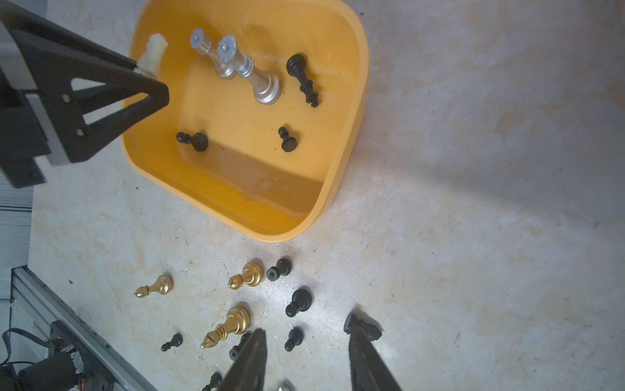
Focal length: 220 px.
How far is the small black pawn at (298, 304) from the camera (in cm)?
20.5
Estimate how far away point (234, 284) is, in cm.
21.8
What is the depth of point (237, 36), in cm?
22.6
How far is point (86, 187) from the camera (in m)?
0.382
